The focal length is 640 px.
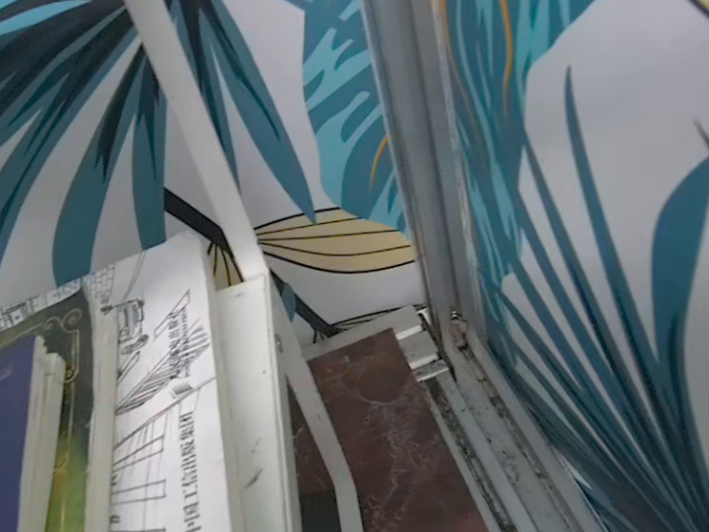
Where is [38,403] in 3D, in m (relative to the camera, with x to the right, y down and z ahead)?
(-0.103, 0.042, 0.194)

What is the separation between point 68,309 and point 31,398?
0.150 ft

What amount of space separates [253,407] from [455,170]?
0.26m

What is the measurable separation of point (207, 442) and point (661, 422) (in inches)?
7.68

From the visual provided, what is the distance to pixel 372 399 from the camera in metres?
0.45

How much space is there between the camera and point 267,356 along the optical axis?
22.8cm

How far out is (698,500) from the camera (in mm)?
280

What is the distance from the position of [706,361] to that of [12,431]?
0.753ft

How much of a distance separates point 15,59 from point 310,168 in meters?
0.19

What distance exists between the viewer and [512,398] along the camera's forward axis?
1.580 ft

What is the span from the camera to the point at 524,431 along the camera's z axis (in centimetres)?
46.0

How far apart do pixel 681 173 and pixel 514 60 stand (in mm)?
109

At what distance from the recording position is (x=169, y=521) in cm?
17.9

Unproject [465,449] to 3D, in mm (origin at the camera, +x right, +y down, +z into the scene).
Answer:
(65, 108, 417)

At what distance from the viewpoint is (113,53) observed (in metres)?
0.36

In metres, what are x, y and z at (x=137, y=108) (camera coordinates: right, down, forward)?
(-0.135, -0.090, 0.379)

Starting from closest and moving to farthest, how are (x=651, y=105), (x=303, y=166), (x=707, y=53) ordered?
(x=707, y=53) < (x=651, y=105) < (x=303, y=166)

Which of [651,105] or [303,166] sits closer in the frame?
[651,105]

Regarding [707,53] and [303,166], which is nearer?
[707,53]

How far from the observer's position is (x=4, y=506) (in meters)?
0.17

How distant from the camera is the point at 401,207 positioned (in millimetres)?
476

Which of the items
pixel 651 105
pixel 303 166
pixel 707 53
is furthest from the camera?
pixel 303 166
